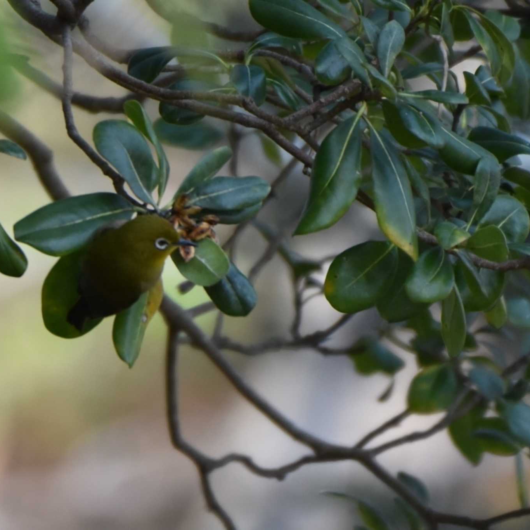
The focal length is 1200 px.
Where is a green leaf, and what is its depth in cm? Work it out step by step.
Position in the image: (392, 194)
Opposite edges: (378, 132), (410, 256)
Apparent size = sqrt((410 - 378)^2 + (256 - 132)^2) = 128 px
Real size: about 7.0 cm
Distance from the camera = focal length * real size / apparent size = 1200 * 7.0 / 128 = 65.6 cm
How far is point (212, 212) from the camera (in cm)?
71.1
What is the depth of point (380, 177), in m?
0.663
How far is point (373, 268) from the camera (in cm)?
73.5
